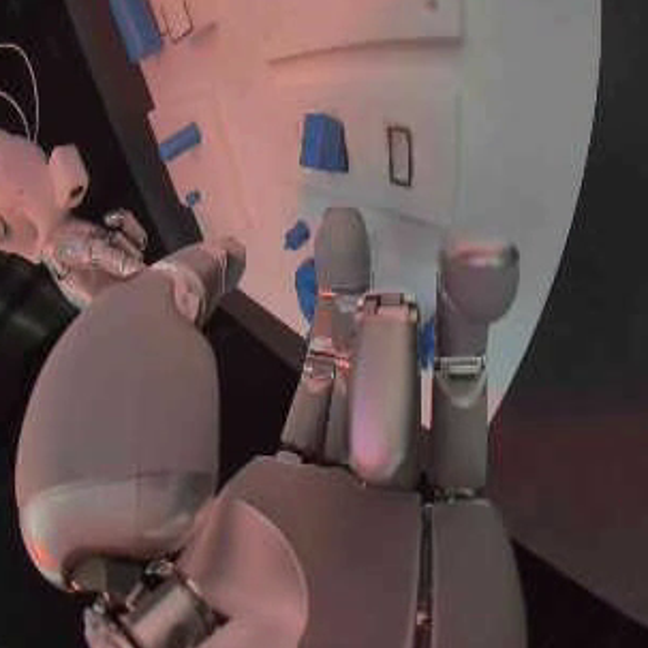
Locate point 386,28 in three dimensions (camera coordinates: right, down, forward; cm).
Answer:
(3.0, -9.3, 9.3)

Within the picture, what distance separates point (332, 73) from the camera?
0.410 ft

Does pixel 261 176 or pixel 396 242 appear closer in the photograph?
pixel 396 242

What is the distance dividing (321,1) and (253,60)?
68mm

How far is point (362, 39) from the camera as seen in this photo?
0.332 feet

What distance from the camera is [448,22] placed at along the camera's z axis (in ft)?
0.260

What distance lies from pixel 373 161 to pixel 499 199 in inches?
2.47

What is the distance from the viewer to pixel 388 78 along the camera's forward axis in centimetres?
11.0

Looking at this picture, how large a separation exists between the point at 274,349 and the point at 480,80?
389mm

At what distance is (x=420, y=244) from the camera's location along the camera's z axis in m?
0.157

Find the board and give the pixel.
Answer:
(456, 37)

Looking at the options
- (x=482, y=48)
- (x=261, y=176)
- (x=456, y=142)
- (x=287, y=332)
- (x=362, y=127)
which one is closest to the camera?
(x=482, y=48)

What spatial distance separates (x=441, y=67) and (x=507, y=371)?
135 millimetres

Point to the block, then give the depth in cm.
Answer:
[324,140], 13.2 cm

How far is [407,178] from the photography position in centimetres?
13.0

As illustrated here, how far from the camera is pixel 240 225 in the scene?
28.0 cm

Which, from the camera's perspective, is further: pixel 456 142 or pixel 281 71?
pixel 281 71

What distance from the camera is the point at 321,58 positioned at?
0.405 feet

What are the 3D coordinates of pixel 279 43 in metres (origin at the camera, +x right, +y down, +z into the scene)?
(-0.019, -0.120, 0.125)
